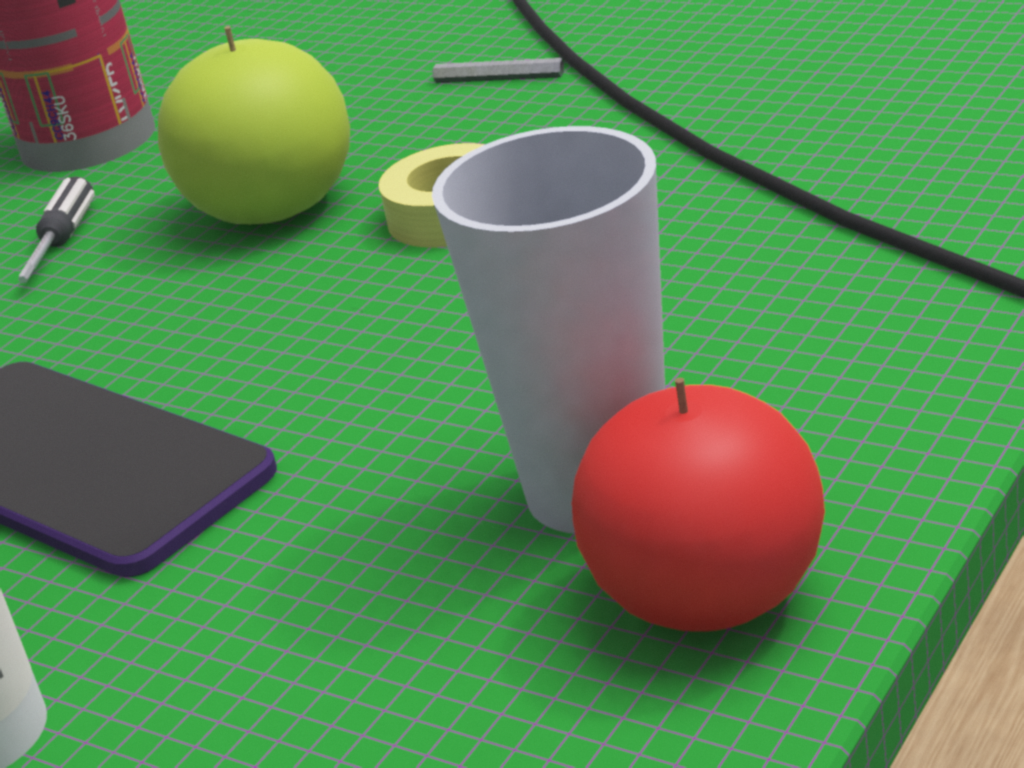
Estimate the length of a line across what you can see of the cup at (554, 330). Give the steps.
Real size ≈ 5.5 cm
Opposite edges: (481, 353), (660, 298)
Apparent size = √((660 − 481)² + (353 − 298)²) = 187 px
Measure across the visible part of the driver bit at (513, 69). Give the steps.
Real size ≈ 6.4 cm
Opposite edges: (433, 74), (563, 67)
Apparent size = √((563 − 433)² + (74 − 67)²) = 130 px
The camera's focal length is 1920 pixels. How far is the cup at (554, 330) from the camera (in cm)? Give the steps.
Depth = focal length × real size / apparent size = 1920 × 5.5 / 187 = 56.5 cm
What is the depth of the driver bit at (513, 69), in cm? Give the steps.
Depth = focal length × real size / apparent size = 1920 × 6.4 / 130 = 94.5 cm
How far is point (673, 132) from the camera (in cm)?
81.8
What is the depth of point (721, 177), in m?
0.786
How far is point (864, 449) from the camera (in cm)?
60.9
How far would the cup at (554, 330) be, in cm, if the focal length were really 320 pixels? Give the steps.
Depth = focal length × real size / apparent size = 320 × 5.5 / 187 = 9.4 cm
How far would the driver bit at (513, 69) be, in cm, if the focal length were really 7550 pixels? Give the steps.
Depth = focal length × real size / apparent size = 7550 × 6.4 / 130 = 371.7 cm
